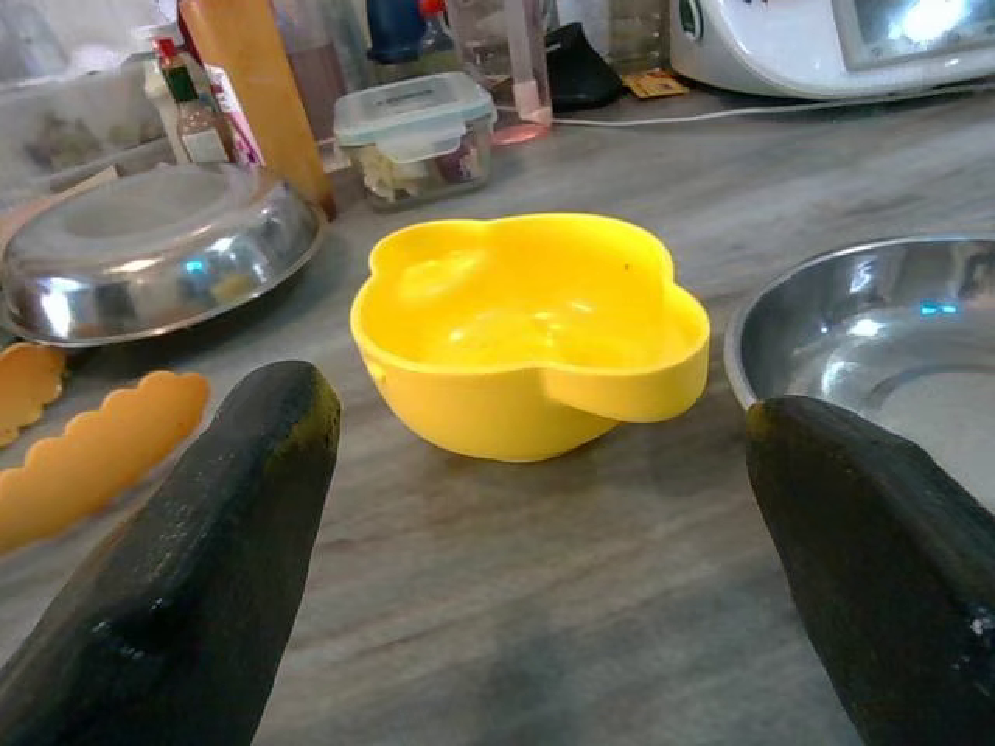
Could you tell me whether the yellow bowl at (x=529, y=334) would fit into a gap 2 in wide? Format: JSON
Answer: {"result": false}
